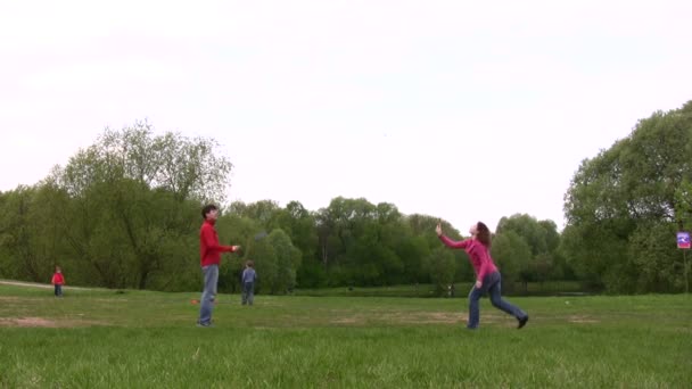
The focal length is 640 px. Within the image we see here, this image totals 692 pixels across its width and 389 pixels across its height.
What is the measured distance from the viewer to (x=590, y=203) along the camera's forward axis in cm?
5138

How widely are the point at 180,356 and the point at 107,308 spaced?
45.3 ft

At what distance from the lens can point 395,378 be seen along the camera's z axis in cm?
524

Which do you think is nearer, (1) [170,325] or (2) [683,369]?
(2) [683,369]

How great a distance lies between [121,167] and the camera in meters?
53.2

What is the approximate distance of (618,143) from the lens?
54000 mm

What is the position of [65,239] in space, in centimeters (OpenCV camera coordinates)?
(-2409, 386, 5525)

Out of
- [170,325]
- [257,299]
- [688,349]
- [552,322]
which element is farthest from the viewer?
[257,299]

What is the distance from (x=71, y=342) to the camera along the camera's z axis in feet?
26.9

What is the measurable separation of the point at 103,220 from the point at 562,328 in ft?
156

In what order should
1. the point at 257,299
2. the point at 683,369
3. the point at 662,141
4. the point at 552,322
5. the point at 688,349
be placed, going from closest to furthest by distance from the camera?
the point at 683,369 → the point at 688,349 → the point at 552,322 → the point at 257,299 → the point at 662,141

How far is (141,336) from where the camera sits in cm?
913

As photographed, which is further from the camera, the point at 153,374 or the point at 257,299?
the point at 257,299

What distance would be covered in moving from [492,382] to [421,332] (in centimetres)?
483

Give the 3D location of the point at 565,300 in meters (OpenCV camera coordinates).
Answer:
(9.63, 4.68, 28.28)

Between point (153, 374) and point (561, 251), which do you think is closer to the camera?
point (153, 374)

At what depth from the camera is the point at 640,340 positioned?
30.9 ft

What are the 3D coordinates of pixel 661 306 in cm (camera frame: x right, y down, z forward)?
(1108, 393, 2258)

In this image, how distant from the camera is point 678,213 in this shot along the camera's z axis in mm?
30281

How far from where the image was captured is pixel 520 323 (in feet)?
36.6

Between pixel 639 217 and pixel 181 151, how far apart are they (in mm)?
37855

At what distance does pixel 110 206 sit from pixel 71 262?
8.07 meters

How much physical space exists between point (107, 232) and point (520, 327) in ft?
155
